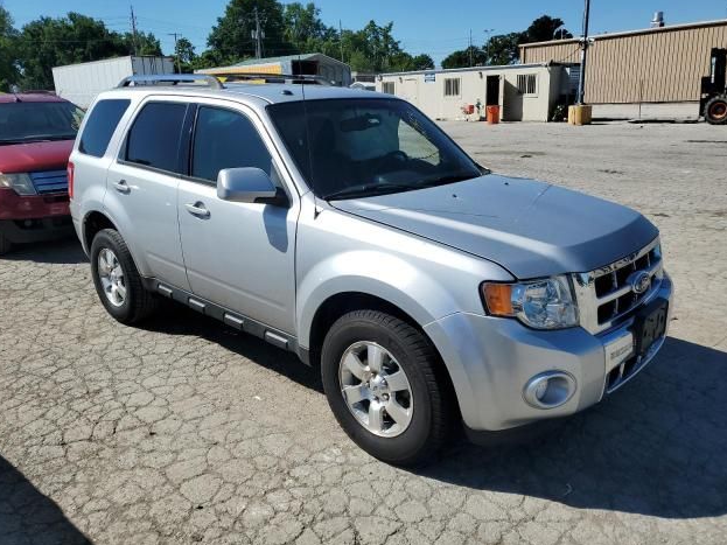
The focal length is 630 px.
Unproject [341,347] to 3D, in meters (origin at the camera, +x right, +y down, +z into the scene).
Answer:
(-0.11, 0.38, 3.15)

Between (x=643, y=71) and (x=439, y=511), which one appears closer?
(x=439, y=511)

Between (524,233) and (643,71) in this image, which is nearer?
(524,233)

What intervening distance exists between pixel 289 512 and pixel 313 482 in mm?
234

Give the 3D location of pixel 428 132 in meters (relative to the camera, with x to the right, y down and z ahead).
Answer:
(0.46, -0.98, 4.36)

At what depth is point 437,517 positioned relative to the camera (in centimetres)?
278

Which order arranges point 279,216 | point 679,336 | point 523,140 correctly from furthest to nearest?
point 523,140 → point 679,336 → point 279,216

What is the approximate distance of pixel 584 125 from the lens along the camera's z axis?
90.2ft

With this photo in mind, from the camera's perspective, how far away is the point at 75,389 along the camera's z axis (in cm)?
402

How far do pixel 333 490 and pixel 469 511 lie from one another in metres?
0.64

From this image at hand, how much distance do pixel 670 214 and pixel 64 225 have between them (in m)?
7.62

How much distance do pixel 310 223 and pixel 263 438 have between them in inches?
47.4

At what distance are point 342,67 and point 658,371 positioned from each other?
43.3 m

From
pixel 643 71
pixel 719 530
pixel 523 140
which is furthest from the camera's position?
pixel 643 71

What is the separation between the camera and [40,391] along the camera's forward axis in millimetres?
3996

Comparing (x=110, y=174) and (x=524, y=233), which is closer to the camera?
(x=524, y=233)

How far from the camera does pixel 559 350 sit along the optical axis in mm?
2624

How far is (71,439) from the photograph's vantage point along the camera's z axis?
3433 millimetres

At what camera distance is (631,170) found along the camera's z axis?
41.9ft

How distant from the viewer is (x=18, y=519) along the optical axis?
2.82m

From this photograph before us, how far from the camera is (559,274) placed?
2.69m

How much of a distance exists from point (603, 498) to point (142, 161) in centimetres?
361

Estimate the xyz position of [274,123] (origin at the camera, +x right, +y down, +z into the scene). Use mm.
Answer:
(-511, -860, 3597)
